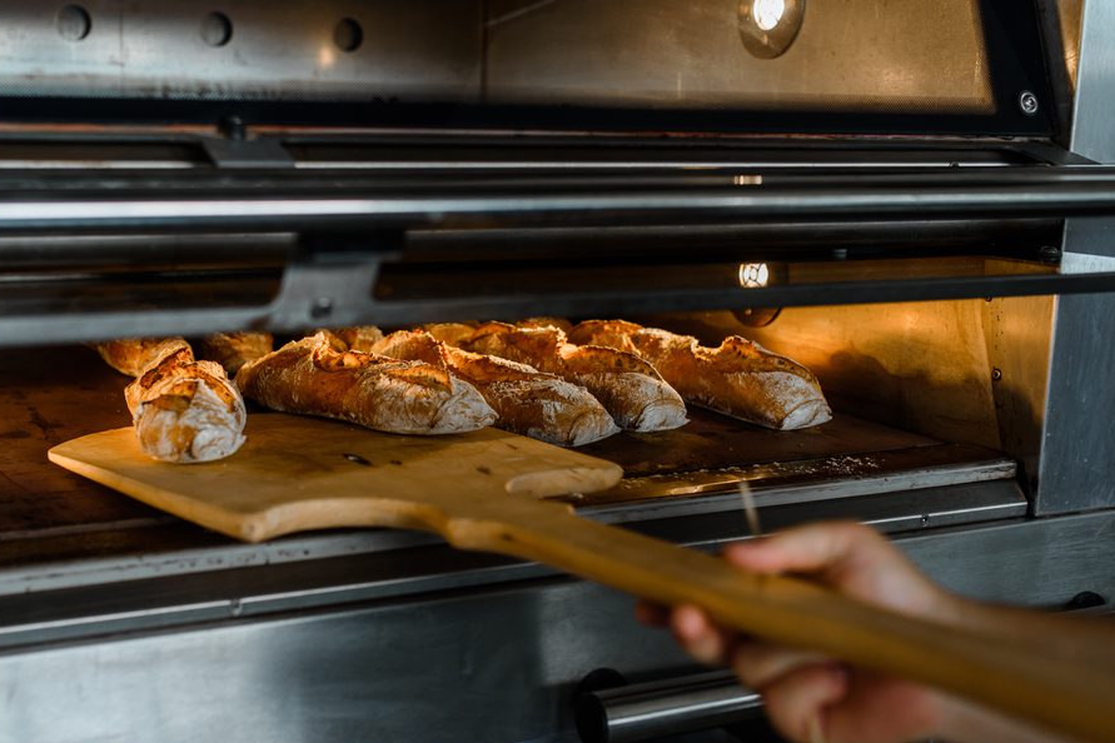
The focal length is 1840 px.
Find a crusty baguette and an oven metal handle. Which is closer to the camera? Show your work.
Crusty baguette: pixel (722, 373), depth ≈ 164.5 cm
Oven metal handle: pixel (661, 709), depth ≈ 137.1 cm
Depths: 137.1 < 164.5
Answer: oven metal handle
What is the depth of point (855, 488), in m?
1.488
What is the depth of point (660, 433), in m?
1.601
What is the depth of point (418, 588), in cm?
132.1
